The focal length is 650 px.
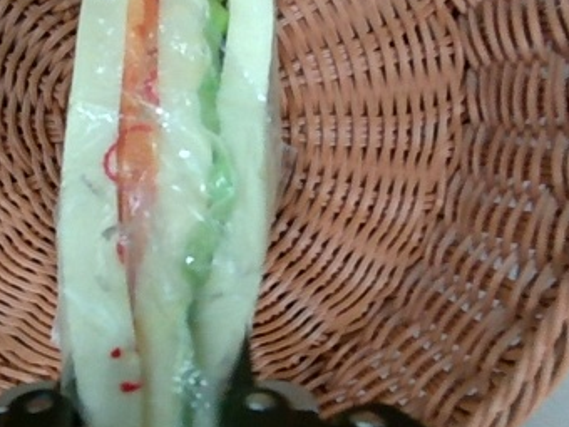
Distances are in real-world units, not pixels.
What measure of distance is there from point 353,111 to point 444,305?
2.81 inches

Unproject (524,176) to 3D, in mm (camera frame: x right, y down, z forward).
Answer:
(72, -12, 201)

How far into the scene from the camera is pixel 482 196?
0.216 m

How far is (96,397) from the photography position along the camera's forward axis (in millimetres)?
127

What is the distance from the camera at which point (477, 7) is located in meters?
0.197

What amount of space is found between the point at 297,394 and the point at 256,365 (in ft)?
0.423

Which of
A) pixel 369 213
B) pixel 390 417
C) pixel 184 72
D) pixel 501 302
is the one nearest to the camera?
pixel 390 417

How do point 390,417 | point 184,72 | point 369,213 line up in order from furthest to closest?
point 369,213, point 184,72, point 390,417

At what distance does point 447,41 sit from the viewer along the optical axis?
20.9 cm

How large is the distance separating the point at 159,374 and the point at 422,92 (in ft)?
0.430

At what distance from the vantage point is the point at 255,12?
0.154 metres

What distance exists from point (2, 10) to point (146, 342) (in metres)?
0.137

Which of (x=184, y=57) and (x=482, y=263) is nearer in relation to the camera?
(x=184, y=57)

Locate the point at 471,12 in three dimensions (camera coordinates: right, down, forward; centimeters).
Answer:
(5.7, -6.2, 19.9)

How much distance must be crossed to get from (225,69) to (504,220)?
108mm

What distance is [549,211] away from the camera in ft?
0.635

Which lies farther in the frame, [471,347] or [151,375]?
[471,347]

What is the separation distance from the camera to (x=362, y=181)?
22.6 cm

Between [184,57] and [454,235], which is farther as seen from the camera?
[454,235]

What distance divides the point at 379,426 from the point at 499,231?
0.113m

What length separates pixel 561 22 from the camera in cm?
17.5

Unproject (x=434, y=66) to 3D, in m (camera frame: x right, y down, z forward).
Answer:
(0.048, -0.048, 0.212)

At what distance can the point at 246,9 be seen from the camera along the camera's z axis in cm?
15.4
